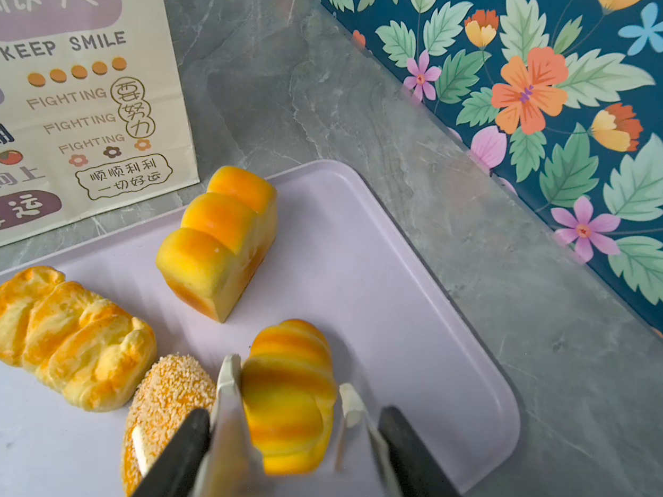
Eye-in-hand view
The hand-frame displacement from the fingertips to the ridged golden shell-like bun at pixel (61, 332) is 14.5 cm to the left, 7.2 cm down and 11.1 cm forward.
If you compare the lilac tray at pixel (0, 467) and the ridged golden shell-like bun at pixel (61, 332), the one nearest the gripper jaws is the ridged golden shell-like bun.
